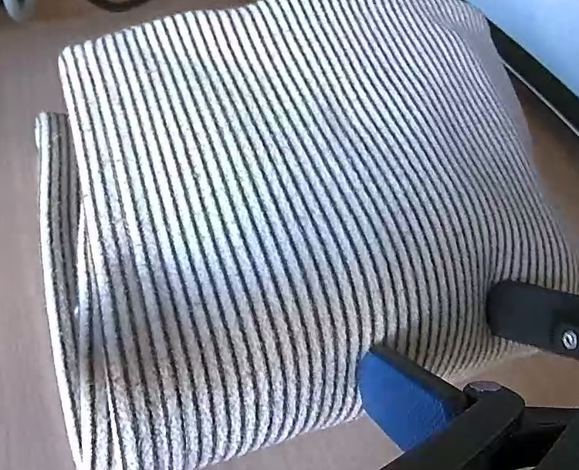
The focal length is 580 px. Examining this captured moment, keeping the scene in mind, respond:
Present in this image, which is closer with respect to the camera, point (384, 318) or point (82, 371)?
point (82, 371)

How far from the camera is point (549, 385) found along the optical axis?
0.227 m

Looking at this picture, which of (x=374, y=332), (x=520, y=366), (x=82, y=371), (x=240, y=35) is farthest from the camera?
(x=520, y=366)

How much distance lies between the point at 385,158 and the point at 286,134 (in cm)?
3.2

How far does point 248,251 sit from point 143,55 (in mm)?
74

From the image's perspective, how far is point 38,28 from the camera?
296 millimetres

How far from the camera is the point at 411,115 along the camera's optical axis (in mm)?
188

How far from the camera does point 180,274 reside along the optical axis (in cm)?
14.8

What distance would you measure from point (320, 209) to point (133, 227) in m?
0.052

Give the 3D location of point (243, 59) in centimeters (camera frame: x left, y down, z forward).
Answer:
(1.3, -5.5, 17.5)

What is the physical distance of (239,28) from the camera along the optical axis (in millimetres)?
180

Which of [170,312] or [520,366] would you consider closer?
[170,312]

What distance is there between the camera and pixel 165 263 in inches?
5.84

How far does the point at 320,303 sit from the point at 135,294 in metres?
0.049

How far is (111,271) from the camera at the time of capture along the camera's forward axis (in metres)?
0.145

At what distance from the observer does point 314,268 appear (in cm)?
15.4

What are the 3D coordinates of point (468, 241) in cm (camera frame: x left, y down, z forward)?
(-5.7, 0.2, 17.6)

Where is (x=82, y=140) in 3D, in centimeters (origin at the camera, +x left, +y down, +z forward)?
(5.8, -2.7, 15.5)

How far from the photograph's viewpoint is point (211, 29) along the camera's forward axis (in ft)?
0.585

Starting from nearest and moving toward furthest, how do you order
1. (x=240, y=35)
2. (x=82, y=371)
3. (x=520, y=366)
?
(x=82, y=371), (x=240, y=35), (x=520, y=366)

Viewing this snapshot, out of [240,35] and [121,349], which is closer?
[121,349]

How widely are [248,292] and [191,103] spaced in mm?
59
